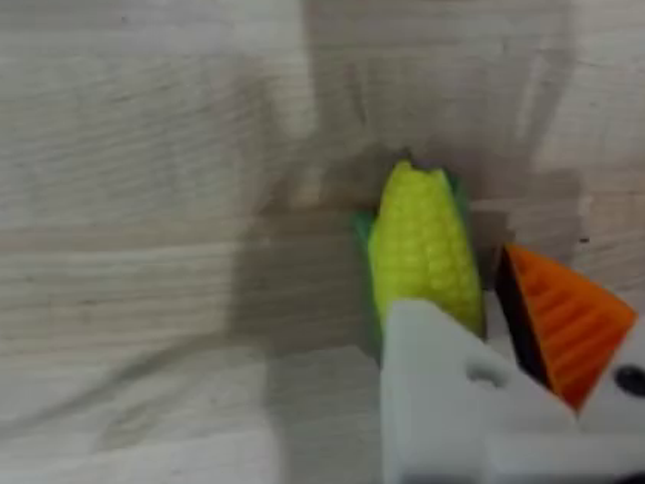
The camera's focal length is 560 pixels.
Distance of the surface at (618,36) from the lens? (in m) No need to be exact. Reply in plain English.

Maybe 0.16m.

How far away from the viewer does the surface at (228,399) sit? (in m) No need to be exact. Reply in plain English.

That's 0.21m.

How far back from the lens is the surface at (507,231)? (in m) No need to be exact. Reply in plain English.

About 0.19m.

